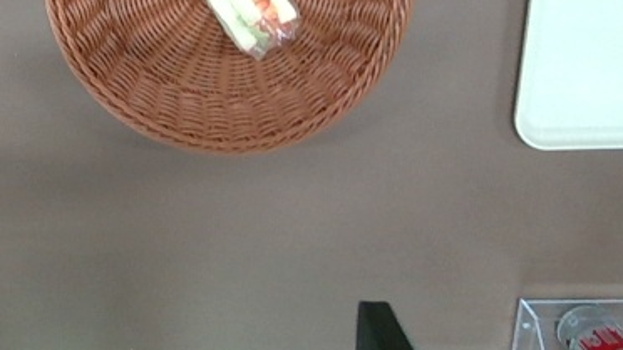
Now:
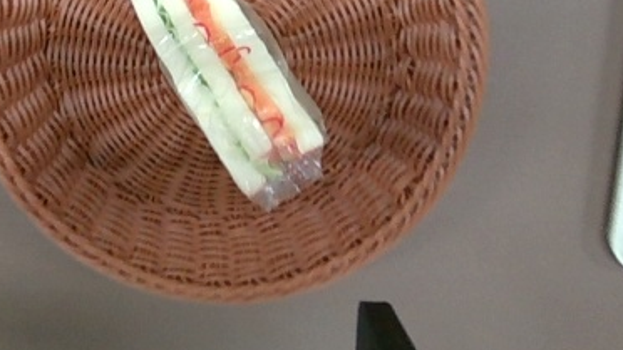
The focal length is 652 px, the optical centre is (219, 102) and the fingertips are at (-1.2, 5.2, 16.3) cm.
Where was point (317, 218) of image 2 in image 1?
[294, 95]
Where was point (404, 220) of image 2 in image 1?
[357, 92]
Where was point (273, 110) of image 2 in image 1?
out of view
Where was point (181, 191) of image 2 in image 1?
[194, 75]
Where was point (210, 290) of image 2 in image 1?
[214, 143]
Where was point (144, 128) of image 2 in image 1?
[168, 24]
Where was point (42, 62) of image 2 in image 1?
out of view
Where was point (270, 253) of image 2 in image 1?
[259, 120]
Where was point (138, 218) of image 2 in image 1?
[161, 93]
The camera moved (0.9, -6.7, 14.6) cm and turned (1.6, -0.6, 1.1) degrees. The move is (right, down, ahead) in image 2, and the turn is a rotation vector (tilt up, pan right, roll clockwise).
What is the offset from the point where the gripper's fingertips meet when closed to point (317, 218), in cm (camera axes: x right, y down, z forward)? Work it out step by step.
Match in image 1: (294, 95)
Lens distortion: small
Without the rotation = (294, 95) rotated by (-1.6, 0.6, -1.1) degrees = (301, 112)
Shift in y = 112 - 218 = -106 px
Pixels from centre = 112 - 102 = 10 px
Depth = (focal length * move down - pixels from centre * move ahead) / shift = (652 * (-6.7) - 10 * 14.6) / (-106) = (-4368.4 - 146) / (-106) = -4514.4 / (-106) = 42.6 cm
Right of the camera = (x - centre x) * depth / focal length = (317 - 219) * 42.6 / 652 = 6.4 cm
Down from the camera = (y - centre y) * depth / focal length = (218 - 102) * 42.6 / 652 = 7.6 cm
Offset = (right, down, depth) - fingertips = (6.4, 7.6, 42.6) - (-1.2, 5.2, 16.3) = (7.6, 2.4, 26.3) cm
Between the fingers? no
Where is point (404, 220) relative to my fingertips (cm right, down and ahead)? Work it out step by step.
Match in image 1: (357, 92)
Lens distortion: small
Without the rotation = (357, 92) rotated by (-1.6, 0.6, -1.1) degrees = (364, 107)
Shift in y = 107 - 220 = -113 px
Pixels from centre = 107 - 102 = 5 px
Depth = (focal length * move down - pixels from centre * move ahead) / shift = (652 * (-6.7) - 5 * 14.6) / (-113) = (-4368.4 - 73) / (-113) = -4441.4 / (-113) = 39.3 cm
Right of the camera = (x - centre x) * depth / focal length = (404 - 219) * 39.3 / 652 = 11.2 cm
Down from the camera = (y - centre y) * depth / focal length = (220 - 102) * 39.3 / 652 = 7.1 cm
Offset = (right, down, depth) - fingertips = (11.2, 7.1, 39.3) - (-1.2, 5.2, 16.3) = (12.4, 1.9, 23.0) cm
Between the fingers? no
